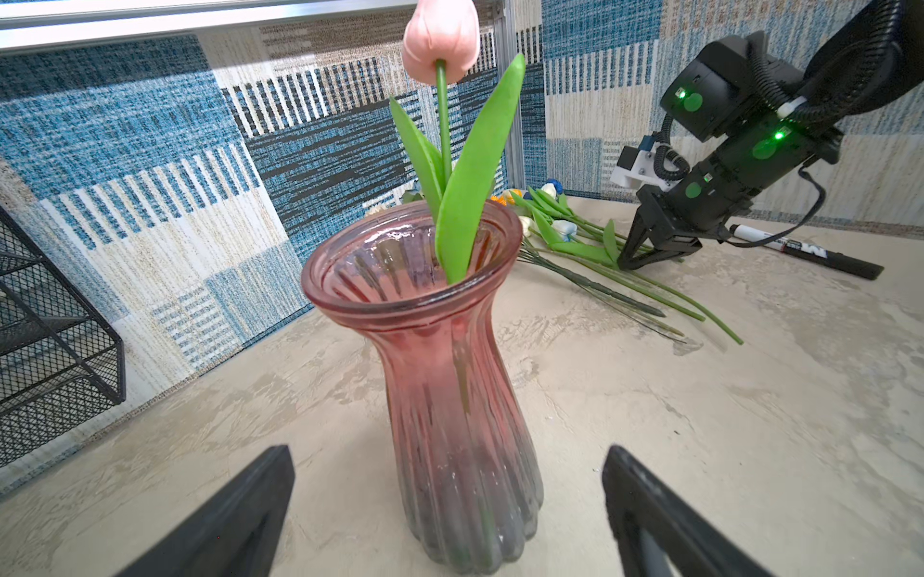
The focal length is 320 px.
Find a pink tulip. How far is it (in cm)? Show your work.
Location: (441, 32)
Opposite edges: (403, 42), (479, 42)
Apparent size = 479 − 403 = 76 px
Real size ≈ 3.5 cm
Depth = focal length × real size / apparent size = 320 × 3.5 / 76 = 14.7 cm
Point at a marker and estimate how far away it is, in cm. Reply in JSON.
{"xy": [803, 251], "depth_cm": 39.9}
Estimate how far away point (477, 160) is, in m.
0.14
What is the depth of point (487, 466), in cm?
17.6
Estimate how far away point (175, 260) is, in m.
0.42
